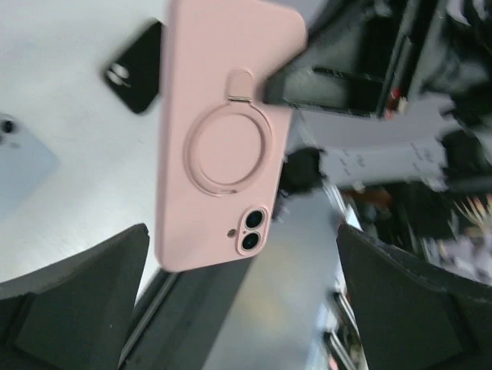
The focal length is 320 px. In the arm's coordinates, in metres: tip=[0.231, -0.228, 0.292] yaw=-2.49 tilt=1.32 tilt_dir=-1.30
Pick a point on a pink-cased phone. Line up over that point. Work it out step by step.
Pink-cased phone: at (223, 139)
Going straight down, the gripper lands at: (10, 247)
Error right in the image: about 0.012 m
Error up in the image: about 0.056 m
Image right, in the arm's axes = (cos(yaw), sin(yaw)) = (cos(-2.49), sin(-2.49)) = (-0.795, -0.606)
Image up, in the arm's axes = (-sin(yaw), cos(yaw)) = (0.606, -0.795)
Move = error right * image right + error up * image up = 0.012 * (-0.795, -0.606) + 0.056 * (0.606, -0.795) = (0.024, -0.052) m
Target = tip + move = (0.231, -0.228) + (0.024, -0.052) = (0.255, -0.280) m
Length of the move = sqrt(0.024^2 + (-0.052)^2) = 0.057 m
Lined up before the move (within 0.02 m)? 0.057 >= 0.02, so no
